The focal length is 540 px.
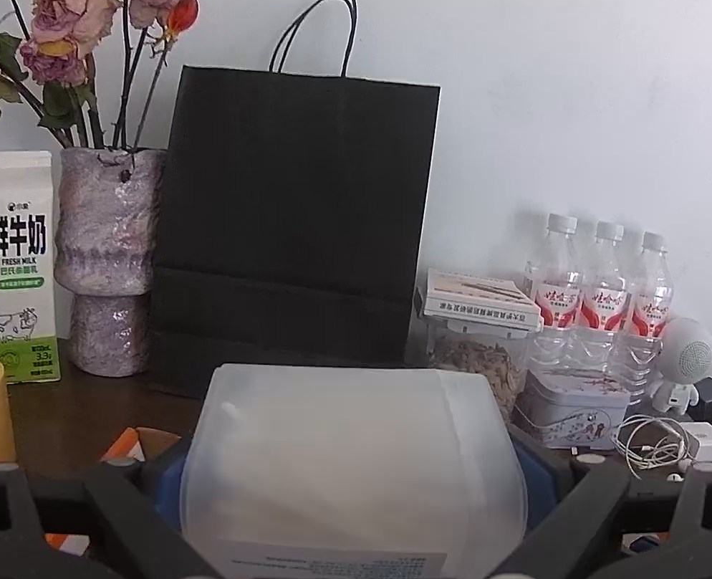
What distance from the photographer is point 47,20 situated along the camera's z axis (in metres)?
0.356

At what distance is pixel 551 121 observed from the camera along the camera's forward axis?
1.854 feet

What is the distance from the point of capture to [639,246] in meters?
0.575

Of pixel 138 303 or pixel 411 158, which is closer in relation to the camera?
pixel 411 158

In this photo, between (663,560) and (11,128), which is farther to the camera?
(11,128)

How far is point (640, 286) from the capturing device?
1.862 feet

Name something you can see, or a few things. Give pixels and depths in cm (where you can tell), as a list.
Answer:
- milk carton [21, 269]: 45.1 cm
- frosted white plastic container [354, 448]

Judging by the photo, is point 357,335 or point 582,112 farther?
point 582,112

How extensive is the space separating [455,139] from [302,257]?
226mm

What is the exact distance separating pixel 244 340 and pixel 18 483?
435 mm

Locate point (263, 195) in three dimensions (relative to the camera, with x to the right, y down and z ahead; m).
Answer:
(-0.086, -0.088, 0.489)

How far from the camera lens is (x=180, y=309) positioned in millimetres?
510

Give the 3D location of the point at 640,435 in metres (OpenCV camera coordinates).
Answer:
(0.315, 0.160, 0.518)

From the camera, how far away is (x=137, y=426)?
1.461 ft

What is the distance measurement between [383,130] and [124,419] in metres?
0.354

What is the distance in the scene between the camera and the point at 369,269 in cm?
49.0

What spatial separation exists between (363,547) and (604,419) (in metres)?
0.474

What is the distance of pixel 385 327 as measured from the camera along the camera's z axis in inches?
19.64
